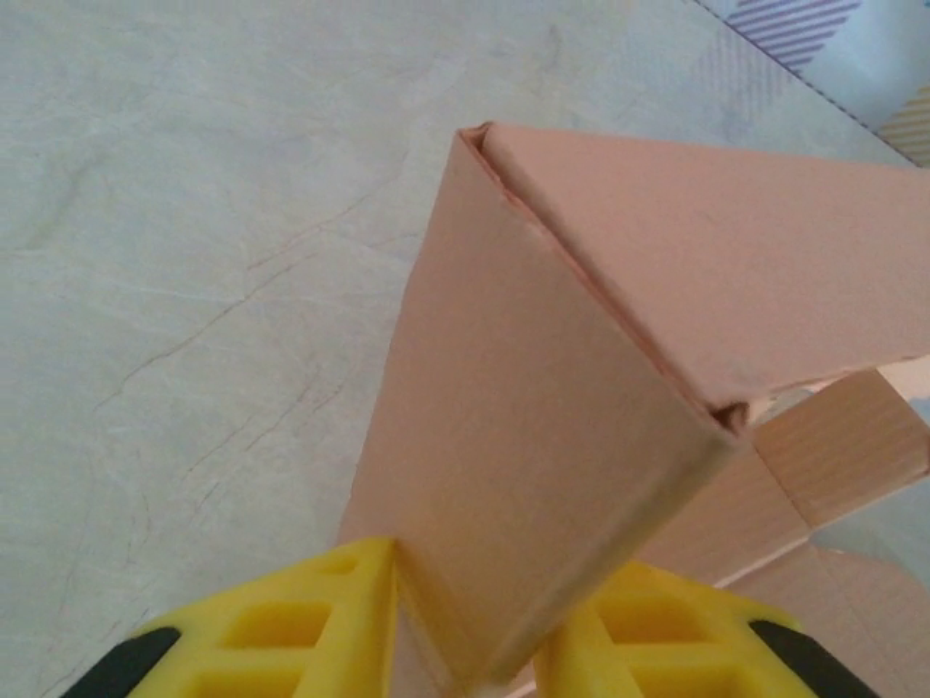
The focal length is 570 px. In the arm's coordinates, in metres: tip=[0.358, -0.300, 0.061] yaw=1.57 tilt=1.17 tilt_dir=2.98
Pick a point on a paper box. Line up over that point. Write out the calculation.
Paper box: at (552, 436)
Where the gripper would land: (461, 566)
Gap right in the picture ≈ -0.009 m, ignoring height (the point only appears right of the landing spot because of the viewpoint)
Gap up in the picture ≈ -0.003 m
Picture right, in the arm's axes = (cos(yaw), sin(yaw)) = (cos(1.57), sin(1.57)) = (0.001, 1.000)
Picture up, in the arm's axes = (-sin(yaw), cos(yaw)) = (-1.000, 0.001)
Move = gap right * picture right + gap up * picture up = -0.009 * (0.001, 1.000) + (-0.003) * (-1.000, 0.001) = (0.003, -0.009) m
Goal = tip + move = (0.358, -0.300) + (0.003, -0.009) = (0.361, -0.309) m
Distance to move = sqrt(0.003^2 + (-0.009)^2) = 0.009 m
Lined up before moving (within 0.02 m)? 0.009 < 0.02, so yes
